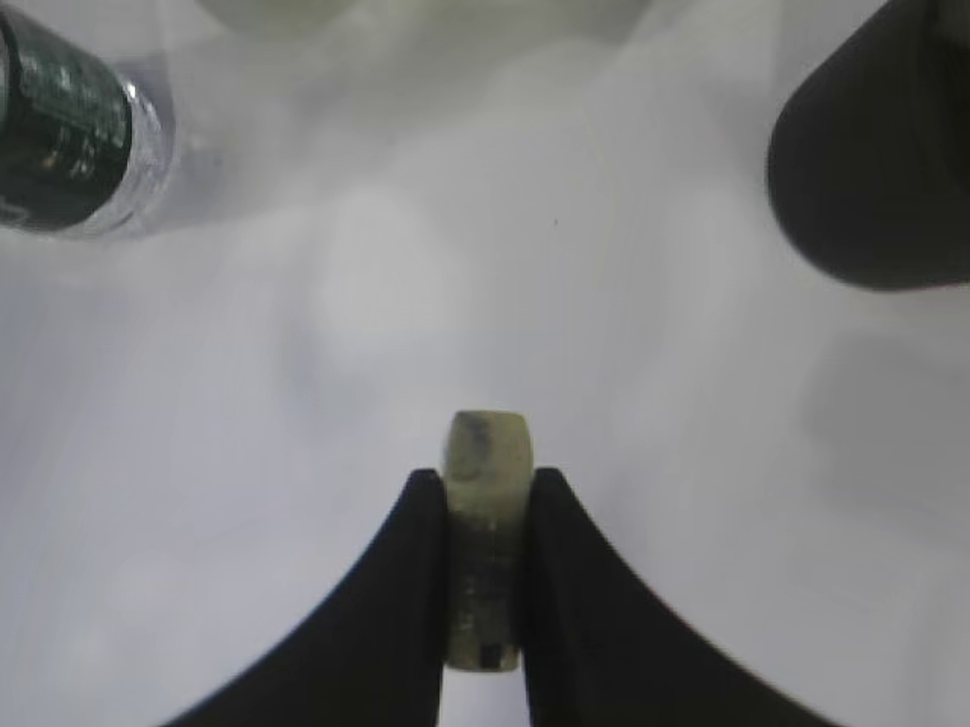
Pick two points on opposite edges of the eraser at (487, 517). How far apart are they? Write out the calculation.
Actual span ≈ 3.8 cm
Edges: (487, 411), (487, 671)
Apparent span = 671 - 411 = 260 px
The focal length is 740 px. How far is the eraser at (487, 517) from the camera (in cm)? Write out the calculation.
Depth = focal length · actual span / apparent span = 740 · 3.8 / 260 = 10.8 cm
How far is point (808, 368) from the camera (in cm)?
24.8
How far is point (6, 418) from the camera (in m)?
0.27
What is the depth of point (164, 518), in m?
0.27
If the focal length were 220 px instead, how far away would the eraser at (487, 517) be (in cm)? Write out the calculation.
Depth = focal length · actual span / apparent span = 220 · 3.8 / 260 = 3.2 cm
